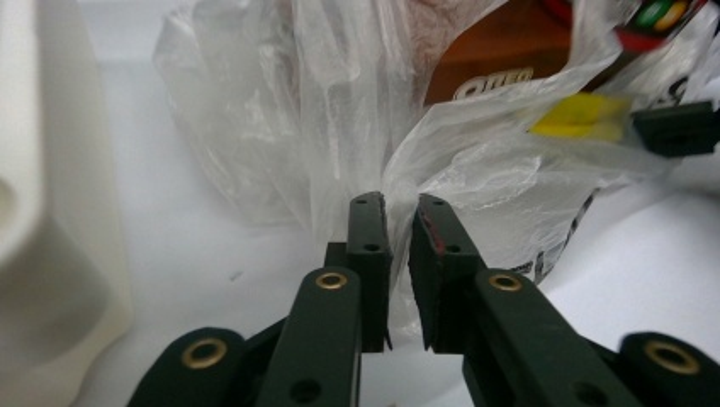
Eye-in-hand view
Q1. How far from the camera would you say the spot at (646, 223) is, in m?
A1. 0.177

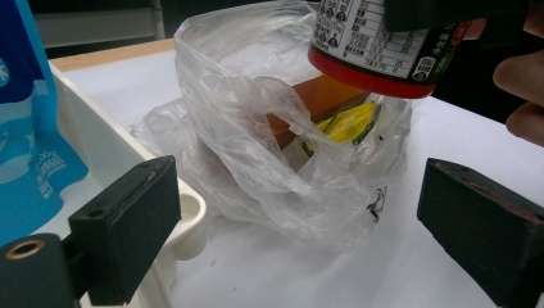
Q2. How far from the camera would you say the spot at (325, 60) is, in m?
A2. 0.124

